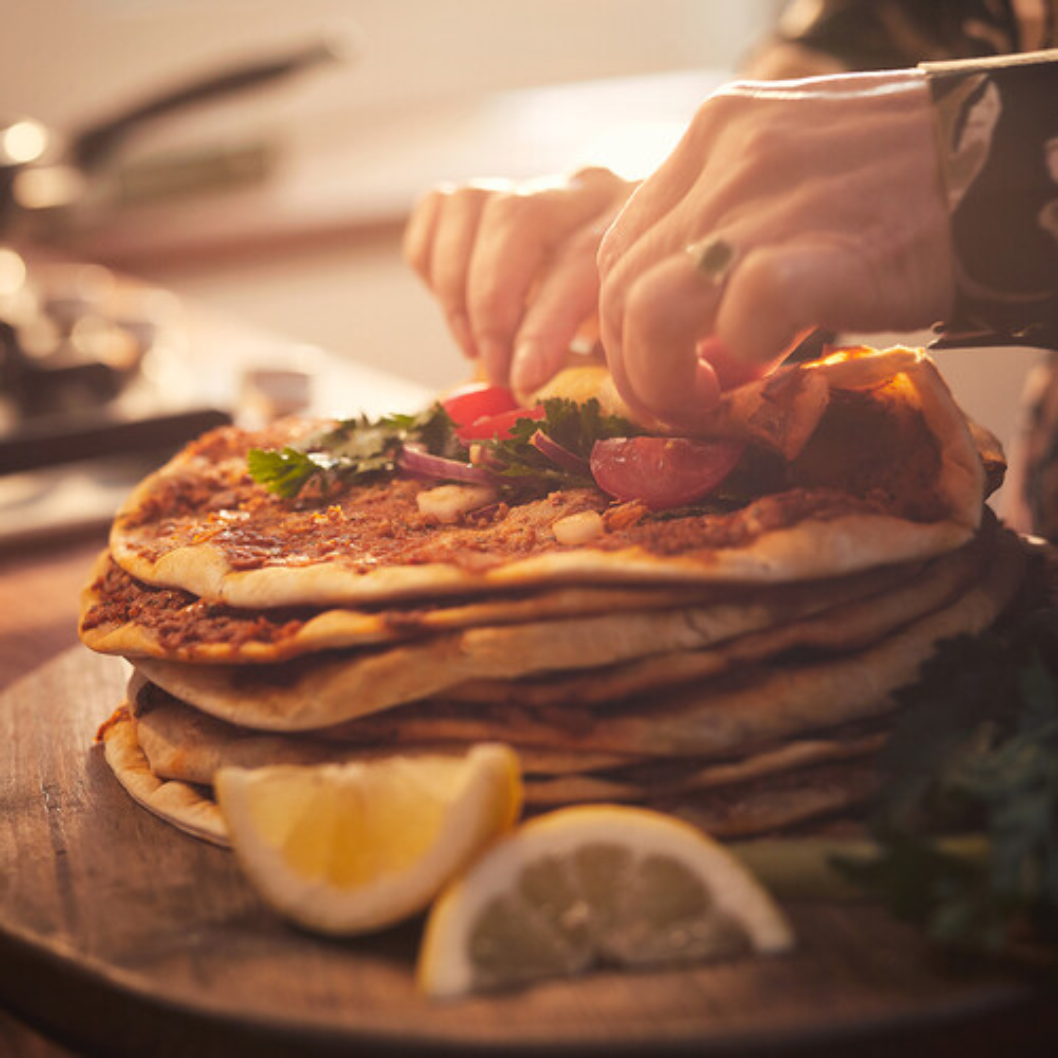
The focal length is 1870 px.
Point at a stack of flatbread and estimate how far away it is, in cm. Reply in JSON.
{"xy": [570, 623], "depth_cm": 40.9}
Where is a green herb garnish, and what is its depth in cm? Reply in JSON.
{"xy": [352, 451], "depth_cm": 52.5}
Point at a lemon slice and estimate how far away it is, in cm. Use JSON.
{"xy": [595, 902], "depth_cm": 37.4}
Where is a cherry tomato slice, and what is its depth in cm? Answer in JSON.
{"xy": [663, 468], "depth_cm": 44.9}
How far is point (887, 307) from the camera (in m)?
0.416
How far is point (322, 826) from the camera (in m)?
0.388
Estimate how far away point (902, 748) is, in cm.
39.7
